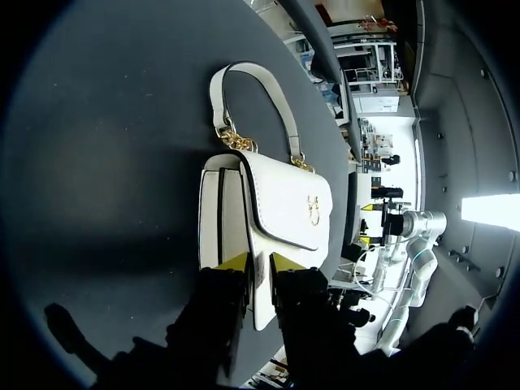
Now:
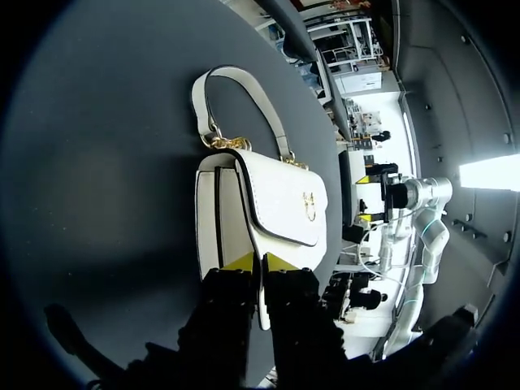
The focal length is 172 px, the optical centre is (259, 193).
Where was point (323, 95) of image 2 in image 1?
[341, 116]
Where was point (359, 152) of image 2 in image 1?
[368, 174]
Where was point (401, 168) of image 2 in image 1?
[406, 194]
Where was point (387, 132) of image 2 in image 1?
[397, 157]
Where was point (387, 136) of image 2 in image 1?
[397, 161]
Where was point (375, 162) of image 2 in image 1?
[382, 184]
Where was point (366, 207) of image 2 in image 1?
[366, 228]
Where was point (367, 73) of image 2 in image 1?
[385, 96]
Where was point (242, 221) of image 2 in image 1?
moved
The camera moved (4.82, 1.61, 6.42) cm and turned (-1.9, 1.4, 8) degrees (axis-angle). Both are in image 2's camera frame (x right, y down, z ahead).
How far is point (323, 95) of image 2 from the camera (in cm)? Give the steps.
Same point in image 1: (341, 116)
Lens distortion: too large to triangulate
Depth ~ 129.7 cm
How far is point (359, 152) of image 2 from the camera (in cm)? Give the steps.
Same point in image 1: (368, 174)
Lens distortion: too large to triangulate
Depth ~ 143.3 cm
